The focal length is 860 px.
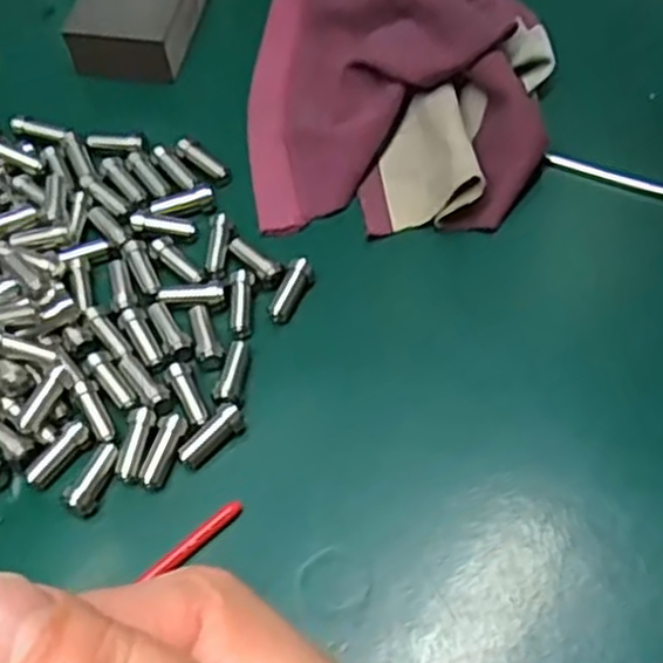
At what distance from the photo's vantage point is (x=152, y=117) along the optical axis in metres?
0.426

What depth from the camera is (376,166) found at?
393mm

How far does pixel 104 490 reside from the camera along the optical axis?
0.311 meters

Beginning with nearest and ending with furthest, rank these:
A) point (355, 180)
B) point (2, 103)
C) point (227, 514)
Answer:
point (227, 514) → point (355, 180) → point (2, 103)

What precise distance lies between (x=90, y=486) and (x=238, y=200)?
0.477ft

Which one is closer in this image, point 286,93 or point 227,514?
point 227,514

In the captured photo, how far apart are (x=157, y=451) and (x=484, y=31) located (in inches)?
8.88

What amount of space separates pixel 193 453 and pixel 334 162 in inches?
5.93

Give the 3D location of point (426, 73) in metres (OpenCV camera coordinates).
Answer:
(0.042, -0.112, 0.387)

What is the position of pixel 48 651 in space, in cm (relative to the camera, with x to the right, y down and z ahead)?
(-4.0, 4.6, 12.1)

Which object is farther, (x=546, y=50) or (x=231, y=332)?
(x=546, y=50)

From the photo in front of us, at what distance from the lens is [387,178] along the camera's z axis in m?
0.388

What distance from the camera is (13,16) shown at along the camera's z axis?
1.585 feet

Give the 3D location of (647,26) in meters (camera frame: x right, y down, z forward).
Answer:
(0.163, -0.156, 0.455)

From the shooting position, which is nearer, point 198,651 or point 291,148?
point 198,651

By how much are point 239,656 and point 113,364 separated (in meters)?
0.206

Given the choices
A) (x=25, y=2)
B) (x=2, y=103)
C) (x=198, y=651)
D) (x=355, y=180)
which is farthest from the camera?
(x=25, y=2)

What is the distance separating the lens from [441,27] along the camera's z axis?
39.2 centimetres

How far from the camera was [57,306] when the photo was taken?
33.9cm

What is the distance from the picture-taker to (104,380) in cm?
33.1

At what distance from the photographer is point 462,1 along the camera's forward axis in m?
0.391

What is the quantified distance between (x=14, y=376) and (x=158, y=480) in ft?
0.222

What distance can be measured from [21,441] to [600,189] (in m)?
0.259
